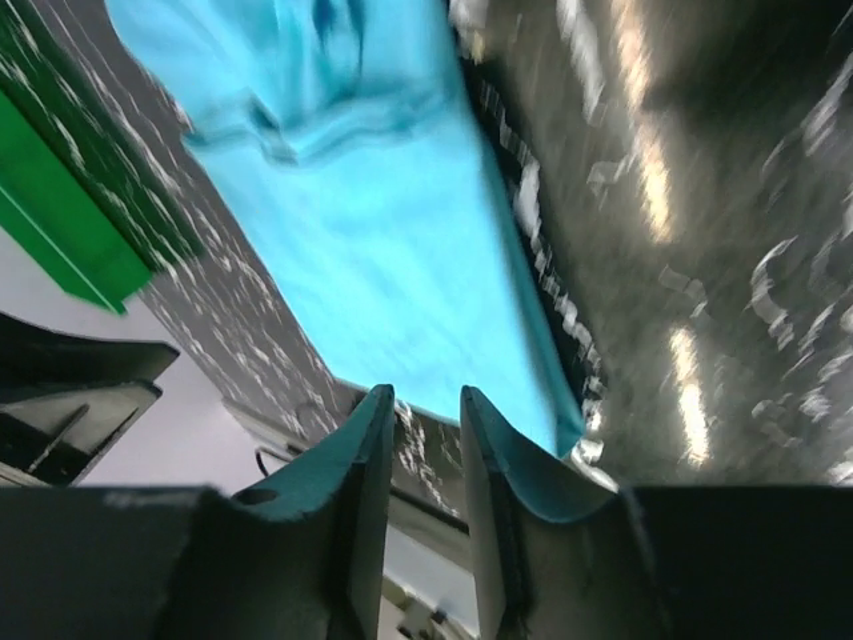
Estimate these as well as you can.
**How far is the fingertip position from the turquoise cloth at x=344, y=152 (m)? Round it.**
approximately 0.12 metres

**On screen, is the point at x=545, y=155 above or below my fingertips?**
above

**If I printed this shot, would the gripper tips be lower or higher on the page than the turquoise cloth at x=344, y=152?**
lower

